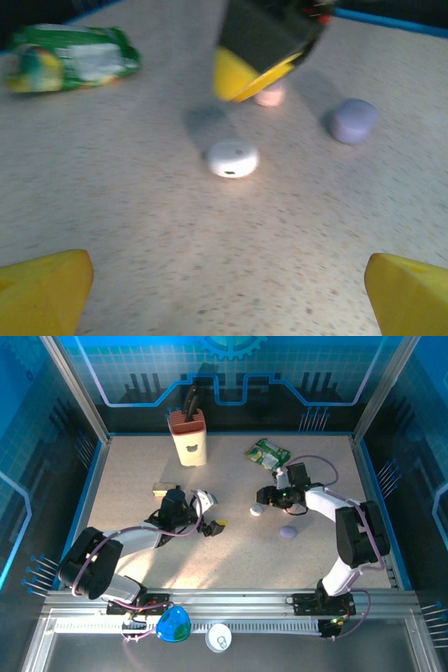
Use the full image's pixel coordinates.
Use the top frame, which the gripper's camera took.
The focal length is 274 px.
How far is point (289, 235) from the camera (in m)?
0.225
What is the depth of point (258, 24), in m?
0.173
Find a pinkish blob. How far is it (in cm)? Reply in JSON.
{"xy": [270, 96], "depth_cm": 32.5}
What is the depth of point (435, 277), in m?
0.069
